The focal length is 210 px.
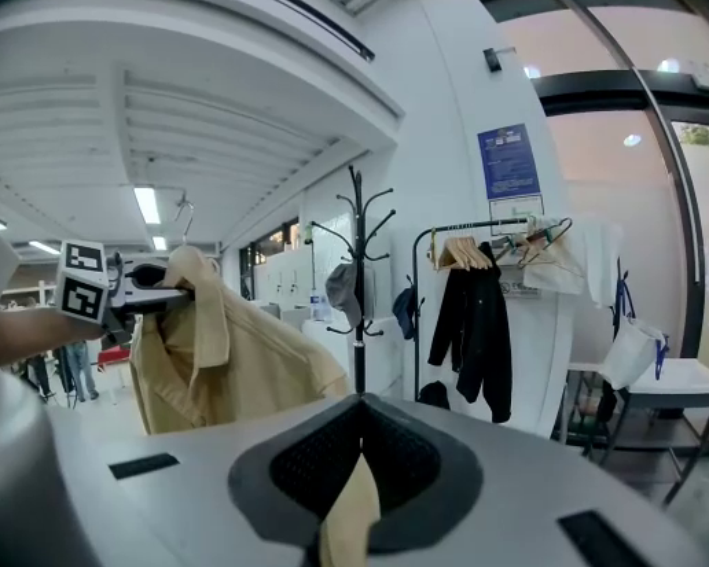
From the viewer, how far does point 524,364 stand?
0.91 metres

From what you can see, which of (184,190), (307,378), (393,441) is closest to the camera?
(393,441)

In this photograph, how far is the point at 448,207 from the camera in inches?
47.73

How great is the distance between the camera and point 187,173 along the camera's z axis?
1.89m

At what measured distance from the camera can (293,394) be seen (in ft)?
0.71

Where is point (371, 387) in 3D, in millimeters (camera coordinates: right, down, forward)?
(104, 655, 1210)

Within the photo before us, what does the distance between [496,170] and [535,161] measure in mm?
226

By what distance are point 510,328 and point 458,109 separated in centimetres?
147.7

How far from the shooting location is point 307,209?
2.33m

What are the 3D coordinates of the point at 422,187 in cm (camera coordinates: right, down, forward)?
(46.8, -67.5, 133.5)

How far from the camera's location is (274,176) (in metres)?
2.35

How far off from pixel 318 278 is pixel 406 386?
3.356 ft

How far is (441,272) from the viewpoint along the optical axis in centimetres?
126.2

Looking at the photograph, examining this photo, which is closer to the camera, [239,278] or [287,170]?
[287,170]

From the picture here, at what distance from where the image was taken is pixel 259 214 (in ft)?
10.25

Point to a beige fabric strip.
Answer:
[346, 522]

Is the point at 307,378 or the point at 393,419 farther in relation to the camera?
the point at 307,378

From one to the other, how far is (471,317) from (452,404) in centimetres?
70.5
